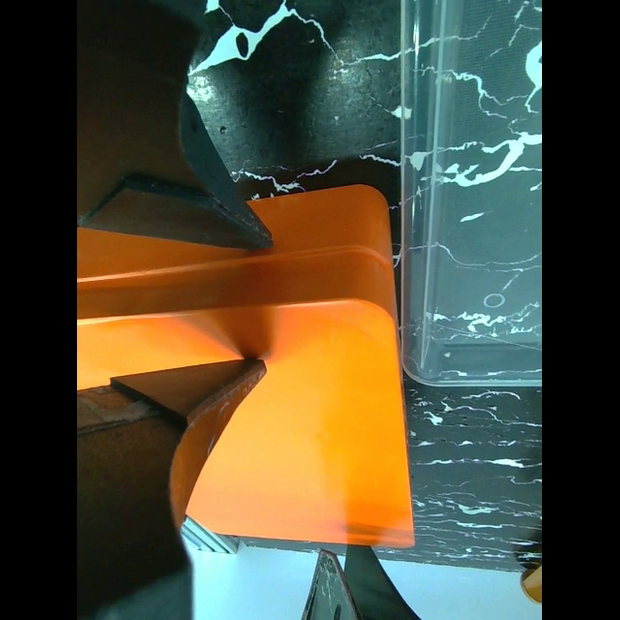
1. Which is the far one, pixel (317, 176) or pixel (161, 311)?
pixel (317, 176)
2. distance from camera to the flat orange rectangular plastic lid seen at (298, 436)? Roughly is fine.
7 inches
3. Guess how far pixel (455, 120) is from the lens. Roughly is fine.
6 inches
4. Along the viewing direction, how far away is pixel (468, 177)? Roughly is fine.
6 inches
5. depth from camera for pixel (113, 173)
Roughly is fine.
3 inches
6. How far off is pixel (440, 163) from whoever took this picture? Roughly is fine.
6 inches
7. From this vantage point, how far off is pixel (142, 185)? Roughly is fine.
3 inches
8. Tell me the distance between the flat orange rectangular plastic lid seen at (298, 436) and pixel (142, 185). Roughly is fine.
6 inches
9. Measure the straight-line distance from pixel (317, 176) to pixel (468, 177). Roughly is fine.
3 inches
